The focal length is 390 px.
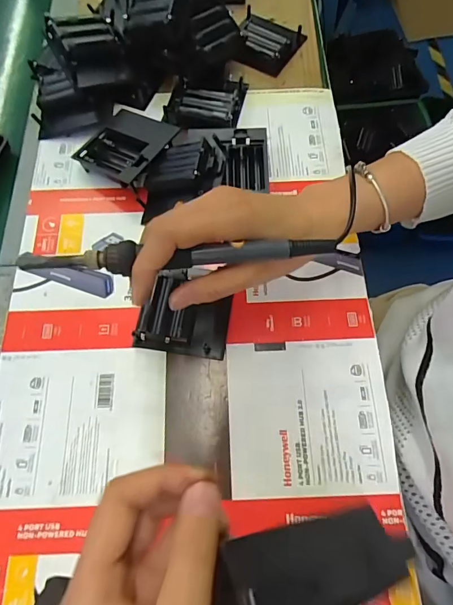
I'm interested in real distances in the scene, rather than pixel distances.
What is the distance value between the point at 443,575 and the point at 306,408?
158 millimetres

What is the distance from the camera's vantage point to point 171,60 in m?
0.41

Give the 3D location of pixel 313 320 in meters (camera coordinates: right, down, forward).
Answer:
(0.076, 0.015, 0.341)

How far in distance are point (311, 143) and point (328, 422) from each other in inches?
11.10

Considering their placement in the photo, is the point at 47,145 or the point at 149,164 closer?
the point at 149,164

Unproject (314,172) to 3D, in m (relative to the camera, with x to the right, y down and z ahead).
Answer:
(0.090, -0.133, 0.401)

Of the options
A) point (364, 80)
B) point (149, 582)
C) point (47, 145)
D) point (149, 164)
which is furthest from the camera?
point (364, 80)

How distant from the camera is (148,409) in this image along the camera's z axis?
313 mm

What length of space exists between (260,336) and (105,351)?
133mm

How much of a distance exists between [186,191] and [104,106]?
15.4cm

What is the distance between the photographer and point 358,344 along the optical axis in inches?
12.99

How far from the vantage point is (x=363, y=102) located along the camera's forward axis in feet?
3.33

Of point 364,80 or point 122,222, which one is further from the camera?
point 364,80

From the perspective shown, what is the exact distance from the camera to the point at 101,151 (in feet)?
1.30

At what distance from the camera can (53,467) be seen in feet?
0.98

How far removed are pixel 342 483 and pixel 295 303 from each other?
0.481 feet

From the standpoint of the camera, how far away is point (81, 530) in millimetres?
285

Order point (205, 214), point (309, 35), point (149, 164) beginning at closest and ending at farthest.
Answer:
point (205, 214), point (149, 164), point (309, 35)

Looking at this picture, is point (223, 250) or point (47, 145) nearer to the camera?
point (223, 250)

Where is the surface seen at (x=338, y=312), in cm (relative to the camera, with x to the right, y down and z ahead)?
(9.8, 0.9, 34.3)

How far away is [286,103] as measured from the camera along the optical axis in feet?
1.43

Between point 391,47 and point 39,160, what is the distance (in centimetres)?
105.3

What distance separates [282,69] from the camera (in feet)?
1.47
